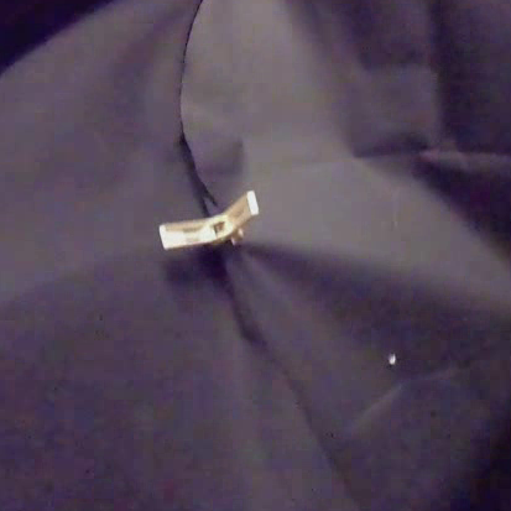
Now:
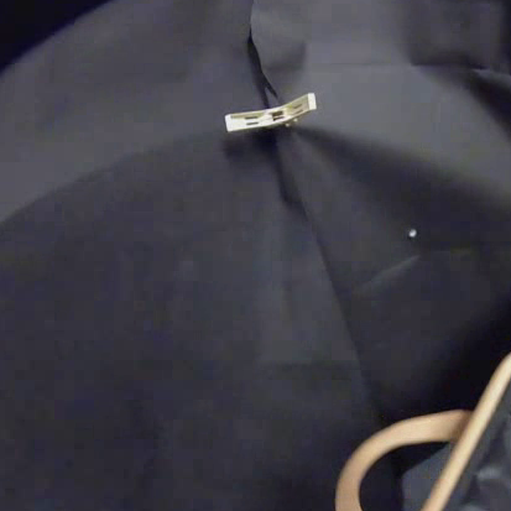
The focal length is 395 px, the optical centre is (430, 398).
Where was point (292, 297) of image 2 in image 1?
[272, 445]
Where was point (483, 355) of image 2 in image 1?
[492, 476]
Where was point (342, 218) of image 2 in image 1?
[312, 348]
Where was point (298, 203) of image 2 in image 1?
[260, 334]
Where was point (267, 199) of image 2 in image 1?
[224, 332]
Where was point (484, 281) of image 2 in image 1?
[477, 396]
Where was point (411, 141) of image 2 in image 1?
[371, 251]
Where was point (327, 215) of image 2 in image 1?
[295, 346]
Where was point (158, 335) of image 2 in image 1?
[122, 499]
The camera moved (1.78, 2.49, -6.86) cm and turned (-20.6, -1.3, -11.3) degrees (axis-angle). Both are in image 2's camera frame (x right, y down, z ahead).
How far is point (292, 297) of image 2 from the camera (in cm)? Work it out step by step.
In image 1: (272, 445)
Lens distortion: too large to triangulate
Depth ≈ 45.9 cm
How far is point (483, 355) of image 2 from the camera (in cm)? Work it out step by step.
In image 1: (492, 476)
Lens distortion: too large to triangulate
Depth ≈ 84.9 cm
